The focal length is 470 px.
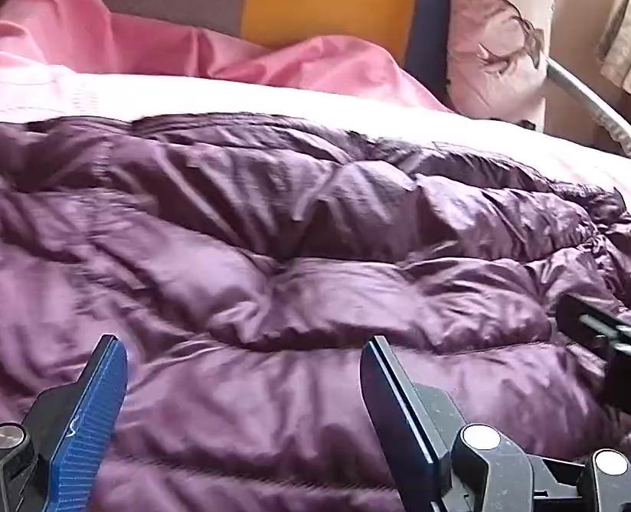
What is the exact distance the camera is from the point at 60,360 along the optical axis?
0.382 ft

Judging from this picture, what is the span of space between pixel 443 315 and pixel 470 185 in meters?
0.143

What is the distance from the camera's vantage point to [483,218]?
0.240 metres

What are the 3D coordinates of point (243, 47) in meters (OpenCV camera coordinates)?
(-0.137, -0.420, 0.882)

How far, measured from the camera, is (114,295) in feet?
0.477

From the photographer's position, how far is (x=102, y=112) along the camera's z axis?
1.101 ft

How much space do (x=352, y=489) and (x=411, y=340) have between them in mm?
66

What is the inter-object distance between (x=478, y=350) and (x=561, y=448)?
0.049 metres

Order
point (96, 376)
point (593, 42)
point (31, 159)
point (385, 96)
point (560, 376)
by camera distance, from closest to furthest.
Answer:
point (96, 376) → point (560, 376) → point (31, 159) → point (385, 96) → point (593, 42)

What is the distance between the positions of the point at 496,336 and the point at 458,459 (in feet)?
0.343

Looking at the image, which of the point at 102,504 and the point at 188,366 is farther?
the point at 188,366

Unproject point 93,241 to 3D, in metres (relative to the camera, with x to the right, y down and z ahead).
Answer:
(-0.082, -0.005, 0.161)

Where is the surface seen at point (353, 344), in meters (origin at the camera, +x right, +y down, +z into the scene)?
(0.013, 0.029, 0.154)

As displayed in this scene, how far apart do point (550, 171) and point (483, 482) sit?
1.508 feet

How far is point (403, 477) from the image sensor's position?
8.6 cm

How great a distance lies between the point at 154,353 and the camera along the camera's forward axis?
136 mm

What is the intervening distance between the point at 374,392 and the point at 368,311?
0.057 meters

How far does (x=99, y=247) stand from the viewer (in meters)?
0.160

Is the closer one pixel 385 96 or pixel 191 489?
pixel 191 489

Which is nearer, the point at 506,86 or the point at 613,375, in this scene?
the point at 613,375

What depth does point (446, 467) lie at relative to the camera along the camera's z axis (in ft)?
0.251

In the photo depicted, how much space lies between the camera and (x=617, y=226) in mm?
291

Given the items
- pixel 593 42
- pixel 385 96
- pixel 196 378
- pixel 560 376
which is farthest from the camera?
pixel 593 42
